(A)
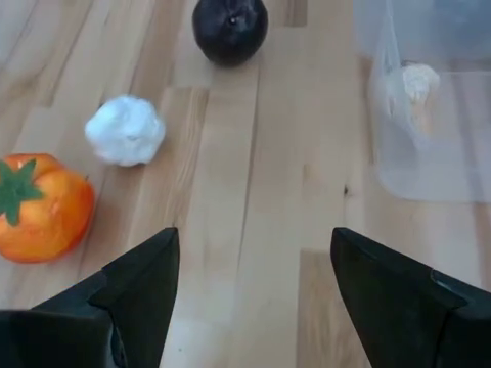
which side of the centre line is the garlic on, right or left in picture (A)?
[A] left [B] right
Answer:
[A] left
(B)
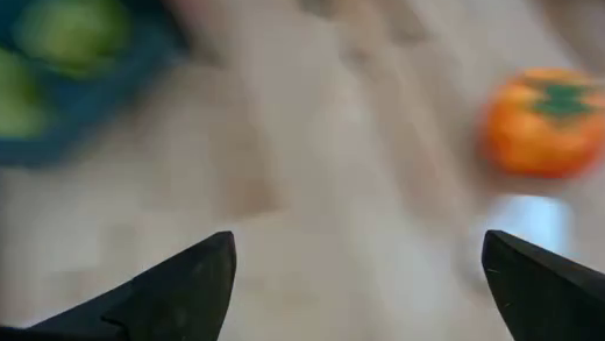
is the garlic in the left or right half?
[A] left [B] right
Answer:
[B] right
